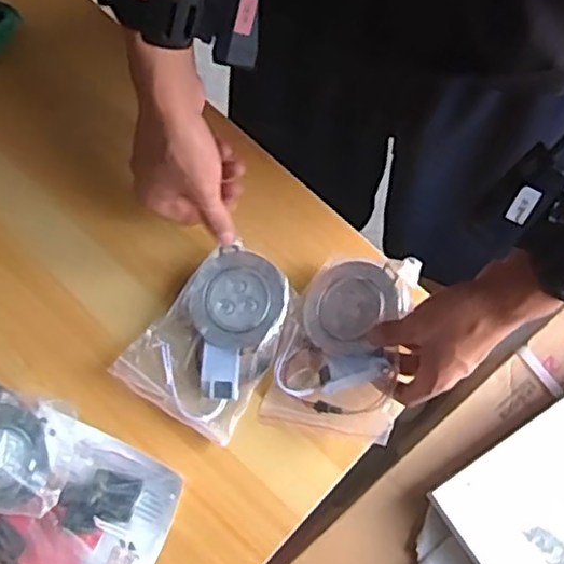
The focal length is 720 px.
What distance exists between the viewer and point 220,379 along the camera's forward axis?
0.586 metres

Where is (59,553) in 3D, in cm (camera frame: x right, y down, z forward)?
(-17.4, 21.3, 55.7)

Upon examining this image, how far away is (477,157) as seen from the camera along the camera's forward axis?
57.4 cm

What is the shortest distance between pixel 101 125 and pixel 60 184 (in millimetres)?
68

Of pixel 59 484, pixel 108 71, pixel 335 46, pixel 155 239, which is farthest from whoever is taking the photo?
pixel 108 71

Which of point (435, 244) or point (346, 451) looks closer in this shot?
point (346, 451)

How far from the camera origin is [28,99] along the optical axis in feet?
2.277

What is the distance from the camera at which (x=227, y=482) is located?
58.0 centimetres

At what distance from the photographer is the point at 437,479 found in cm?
82.1

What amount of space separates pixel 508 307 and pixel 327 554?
0.459 metres

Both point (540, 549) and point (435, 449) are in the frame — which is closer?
point (540, 549)

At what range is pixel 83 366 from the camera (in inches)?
24.36

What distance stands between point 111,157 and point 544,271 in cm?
42.1

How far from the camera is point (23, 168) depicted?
680 mm

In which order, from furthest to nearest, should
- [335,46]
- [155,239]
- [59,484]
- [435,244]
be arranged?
[435,244] → [155,239] → [59,484] → [335,46]

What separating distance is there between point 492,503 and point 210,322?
38.5 centimetres

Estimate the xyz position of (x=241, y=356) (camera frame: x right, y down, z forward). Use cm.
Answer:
(-3.3, 6.1, 58.7)

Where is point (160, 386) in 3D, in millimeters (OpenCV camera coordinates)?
(-101, 87, 595)

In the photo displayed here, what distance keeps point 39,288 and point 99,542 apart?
22.7 cm

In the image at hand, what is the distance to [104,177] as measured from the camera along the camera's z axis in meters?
0.683

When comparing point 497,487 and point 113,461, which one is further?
point 497,487

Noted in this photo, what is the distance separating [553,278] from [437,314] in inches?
3.73

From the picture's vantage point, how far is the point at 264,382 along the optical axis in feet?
1.970
